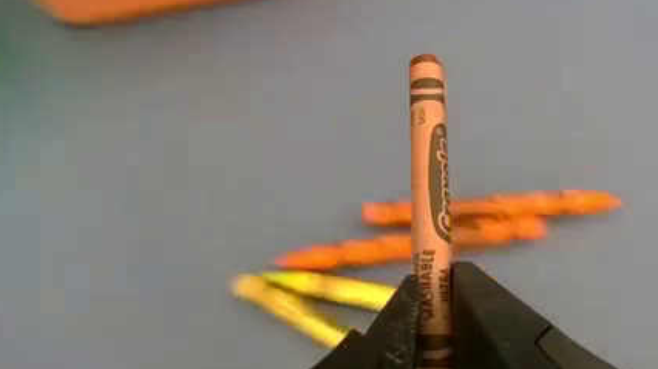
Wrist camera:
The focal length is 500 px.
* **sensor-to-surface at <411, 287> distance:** 90 millimeters
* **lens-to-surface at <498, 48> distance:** 228 millimeters
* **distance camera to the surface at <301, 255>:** 175 millimeters
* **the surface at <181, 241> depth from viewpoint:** 189 millimeters
